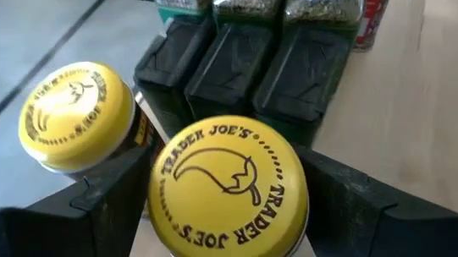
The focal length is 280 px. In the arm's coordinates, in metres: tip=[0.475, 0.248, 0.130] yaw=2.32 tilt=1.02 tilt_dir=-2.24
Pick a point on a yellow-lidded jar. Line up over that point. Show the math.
Yellow-lidded jar: pixel (229, 187)
Where the gripper would land: (217, 155)
Offset right in the picture ~ 0.007 m
Offset up in the picture ~ -0.023 m
Picture right, in the arm's axes = (cos(yaw), sin(yaw)) = (cos(2.32), sin(2.32)) = (-0.681, 0.732)
Picture up, in the arm's axes = (-sin(yaw), cos(yaw)) = (-0.732, -0.681)
Move = offset right * picture right + offset up * picture up = 0.007 * (-0.681, 0.732) + (-0.023) * (-0.732, -0.681) = (0.012, 0.021) m
Target = tip + move = (0.475, 0.248) + (0.012, 0.021) = (0.487, 0.269) m
Length of the move = sqrt(0.012**2 + 0.021**2) = 0.024 m
Lined up already (within 0.02 m)? 0.024 >= 0.02, so no
